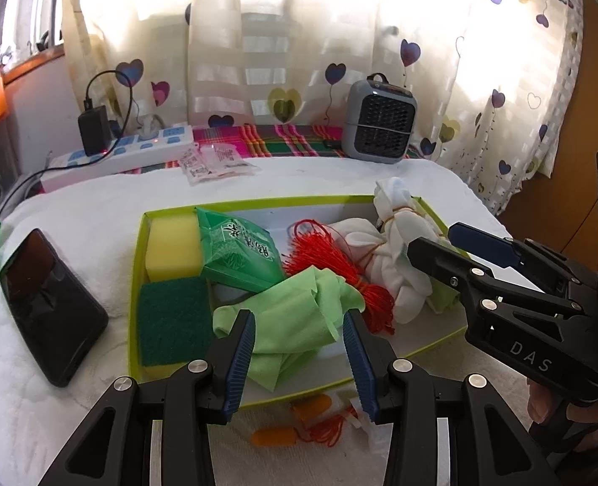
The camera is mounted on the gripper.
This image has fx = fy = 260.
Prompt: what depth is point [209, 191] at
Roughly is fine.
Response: 0.26 metres

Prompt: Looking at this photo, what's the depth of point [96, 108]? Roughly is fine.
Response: 0.24 metres

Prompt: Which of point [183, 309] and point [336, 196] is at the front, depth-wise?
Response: point [183, 309]

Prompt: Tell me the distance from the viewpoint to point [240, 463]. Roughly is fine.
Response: 0.11 metres

